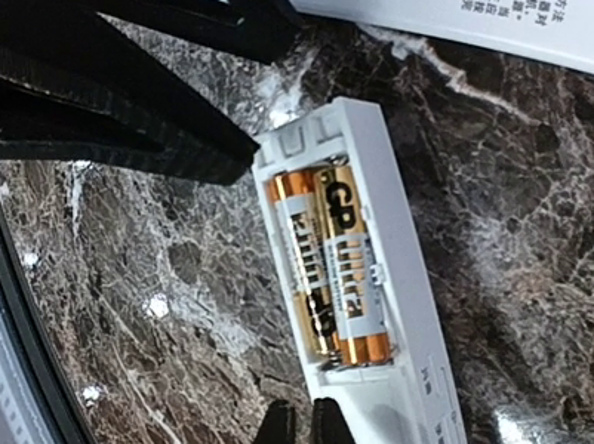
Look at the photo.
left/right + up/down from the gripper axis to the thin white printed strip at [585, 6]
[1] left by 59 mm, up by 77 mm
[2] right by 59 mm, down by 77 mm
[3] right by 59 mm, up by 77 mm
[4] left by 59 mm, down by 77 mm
3
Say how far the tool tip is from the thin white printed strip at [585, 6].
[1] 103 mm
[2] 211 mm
1
